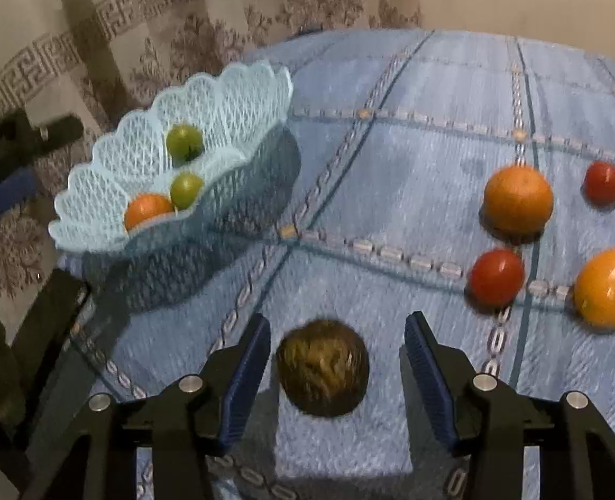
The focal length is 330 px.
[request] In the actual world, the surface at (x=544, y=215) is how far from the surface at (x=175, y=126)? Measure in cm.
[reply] 29.4 cm.
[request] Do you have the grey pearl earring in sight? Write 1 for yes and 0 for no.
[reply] 0
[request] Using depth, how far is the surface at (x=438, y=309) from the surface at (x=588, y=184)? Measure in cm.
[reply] 12.8 cm.
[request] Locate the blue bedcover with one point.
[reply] (x=394, y=142)
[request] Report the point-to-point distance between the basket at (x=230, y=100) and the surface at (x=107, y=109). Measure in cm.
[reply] 20.8 cm.
